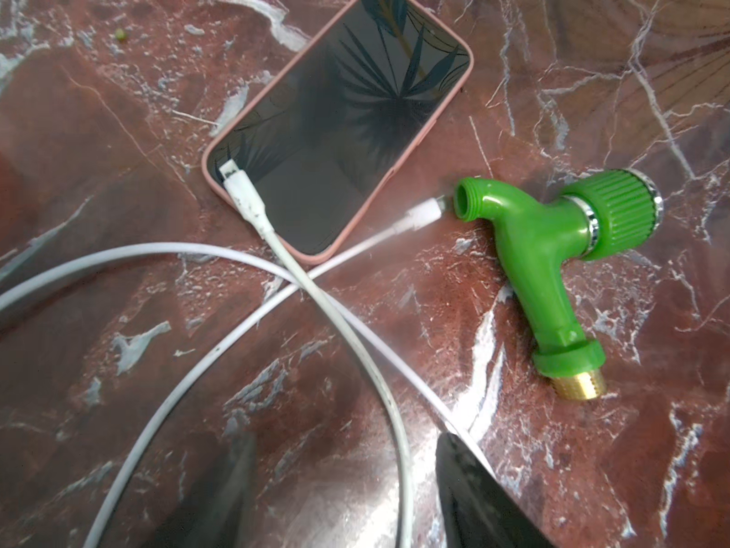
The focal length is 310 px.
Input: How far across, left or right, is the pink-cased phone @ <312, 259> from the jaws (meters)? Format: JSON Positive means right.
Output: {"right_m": -0.014}
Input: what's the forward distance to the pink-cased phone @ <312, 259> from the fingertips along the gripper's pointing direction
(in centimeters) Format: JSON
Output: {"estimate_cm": 6.5}
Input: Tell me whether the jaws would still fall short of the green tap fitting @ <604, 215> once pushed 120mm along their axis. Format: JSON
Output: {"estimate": false}
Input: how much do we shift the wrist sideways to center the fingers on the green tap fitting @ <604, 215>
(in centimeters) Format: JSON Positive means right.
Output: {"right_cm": 11.7}
